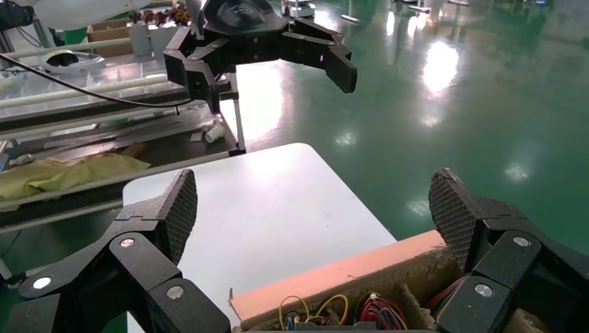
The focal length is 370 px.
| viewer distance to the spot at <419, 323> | 0.40 m |
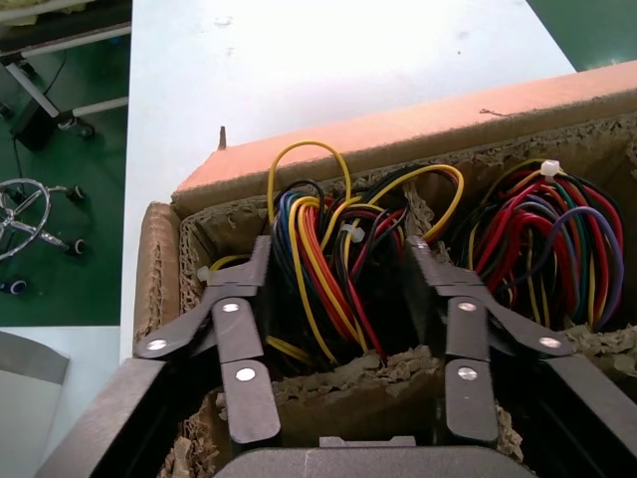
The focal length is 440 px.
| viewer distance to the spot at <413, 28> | 0.61 m |
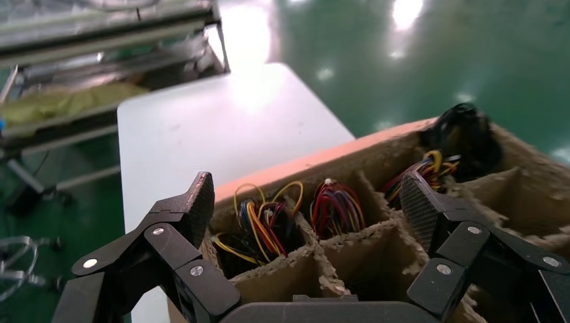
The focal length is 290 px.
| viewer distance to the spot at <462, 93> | 2.25 m |
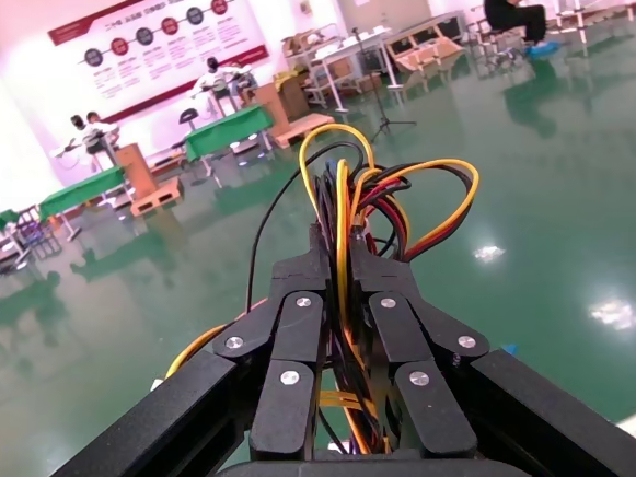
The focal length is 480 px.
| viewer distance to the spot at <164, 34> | 7.51 m |
